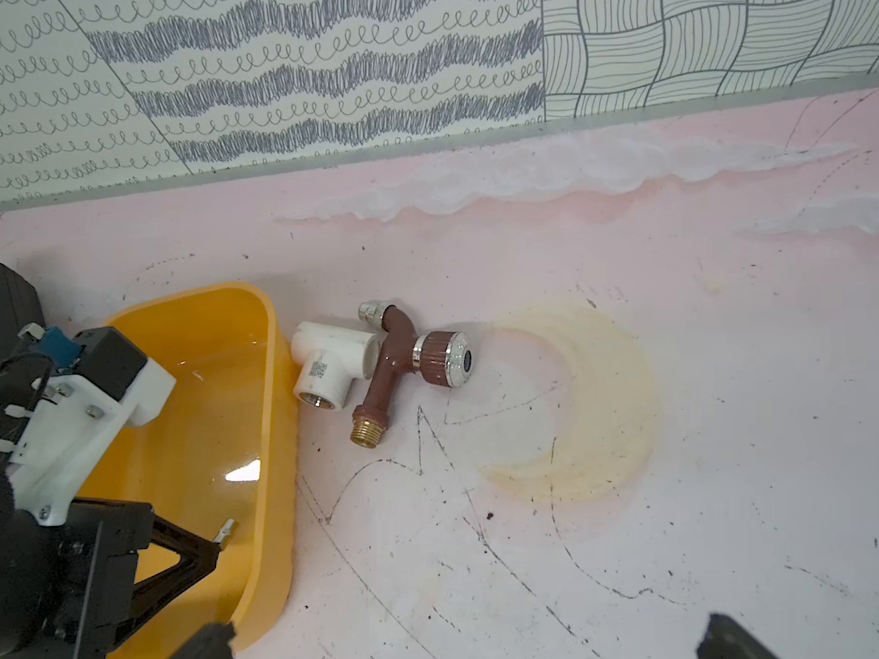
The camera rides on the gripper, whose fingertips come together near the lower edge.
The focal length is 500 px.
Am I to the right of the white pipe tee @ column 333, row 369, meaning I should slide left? yes
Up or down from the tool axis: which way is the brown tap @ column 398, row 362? down
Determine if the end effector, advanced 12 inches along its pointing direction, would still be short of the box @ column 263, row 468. no
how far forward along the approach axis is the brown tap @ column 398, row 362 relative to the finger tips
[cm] approx. 26.7 centimetres
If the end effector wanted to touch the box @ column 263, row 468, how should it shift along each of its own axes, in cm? 12.2 centimetres to the left; 10.0 centimetres down; 17.9 centimetres forward
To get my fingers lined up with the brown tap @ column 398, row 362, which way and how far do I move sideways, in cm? 4.8 centimetres to the left
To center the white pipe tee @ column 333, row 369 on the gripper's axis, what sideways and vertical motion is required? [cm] 9.6 centimetres to the left; 7.9 centimetres down
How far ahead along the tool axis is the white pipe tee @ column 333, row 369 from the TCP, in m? approx. 0.261 metres
